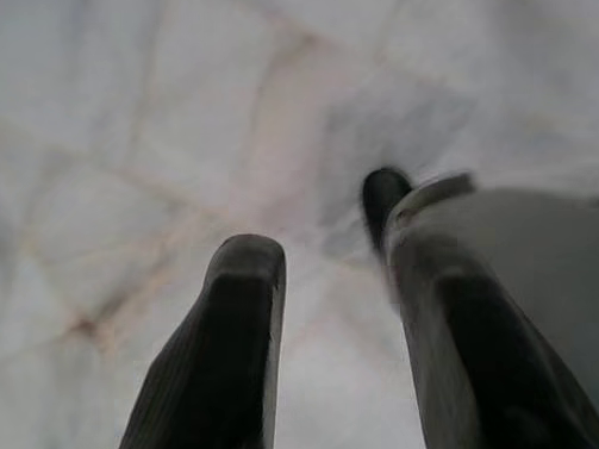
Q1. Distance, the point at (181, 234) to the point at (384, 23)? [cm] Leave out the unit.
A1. 37.1

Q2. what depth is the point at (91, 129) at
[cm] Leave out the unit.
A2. 64.0

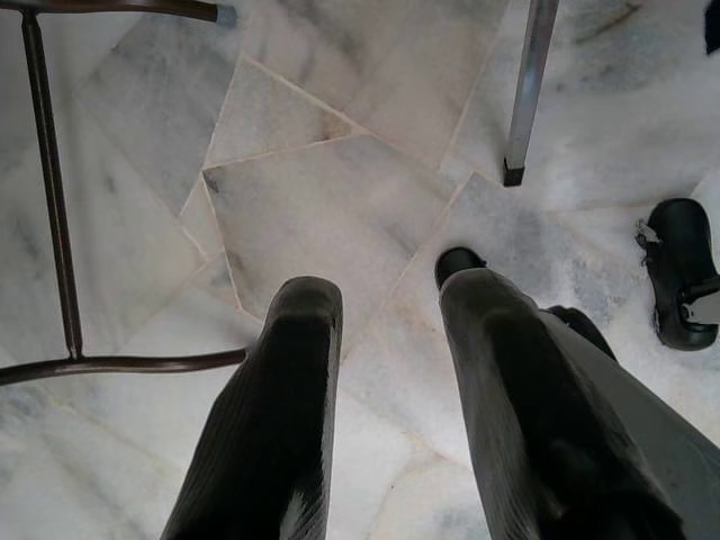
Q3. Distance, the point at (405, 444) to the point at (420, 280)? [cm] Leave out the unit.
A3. 24.3

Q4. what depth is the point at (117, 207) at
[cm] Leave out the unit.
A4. 67.0

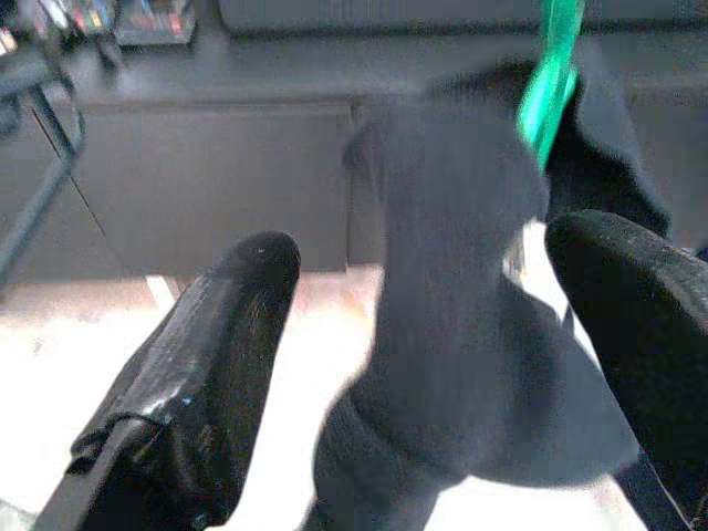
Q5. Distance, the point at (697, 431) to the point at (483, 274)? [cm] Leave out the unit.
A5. 5.0

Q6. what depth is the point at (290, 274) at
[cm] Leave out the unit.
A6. 9.1

